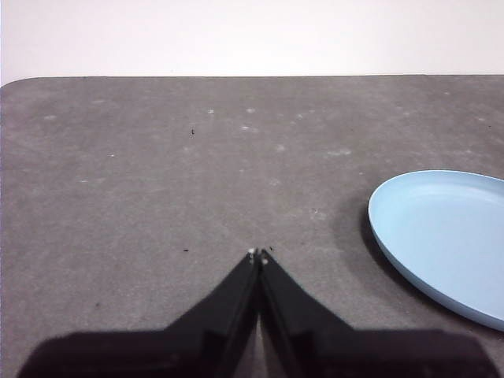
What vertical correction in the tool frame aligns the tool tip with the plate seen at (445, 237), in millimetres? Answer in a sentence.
It's 82 mm down in the gripper's frame.

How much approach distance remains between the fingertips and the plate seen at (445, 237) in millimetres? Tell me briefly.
173 mm along the approach axis.

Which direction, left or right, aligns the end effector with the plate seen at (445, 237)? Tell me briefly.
The plate seen at (445, 237)? right.

